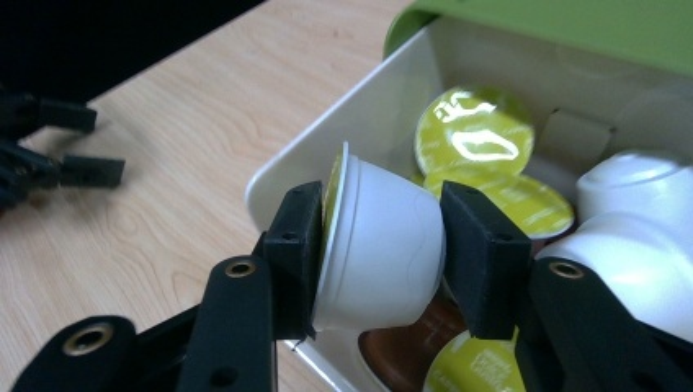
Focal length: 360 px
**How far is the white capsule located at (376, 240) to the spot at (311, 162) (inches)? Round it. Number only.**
2

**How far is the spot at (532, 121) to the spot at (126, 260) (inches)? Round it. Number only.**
10

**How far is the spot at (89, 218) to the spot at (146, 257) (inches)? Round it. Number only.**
3

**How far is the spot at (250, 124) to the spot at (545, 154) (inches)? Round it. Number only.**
9

